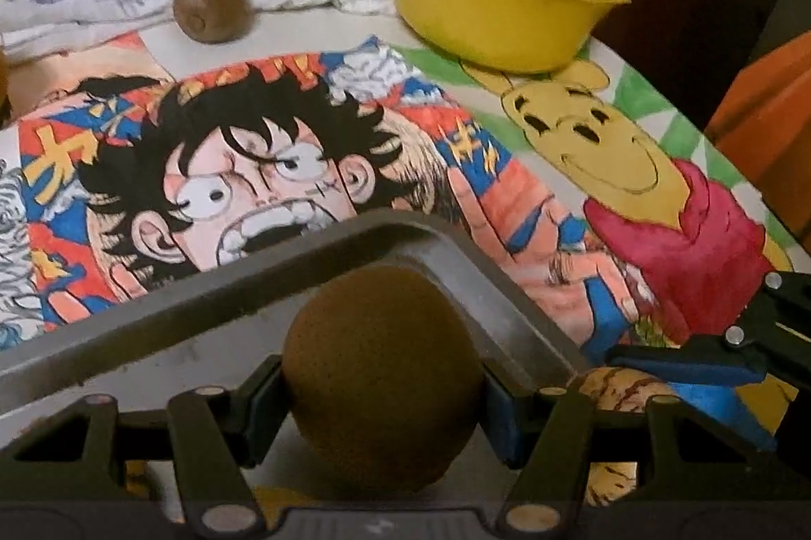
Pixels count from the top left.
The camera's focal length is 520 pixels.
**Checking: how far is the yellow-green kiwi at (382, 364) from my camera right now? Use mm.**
131 millimetres

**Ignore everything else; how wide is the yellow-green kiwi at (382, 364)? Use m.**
0.055 metres

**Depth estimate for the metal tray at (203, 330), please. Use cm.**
20.4 centimetres

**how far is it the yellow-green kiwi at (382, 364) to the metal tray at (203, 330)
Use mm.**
105 millimetres

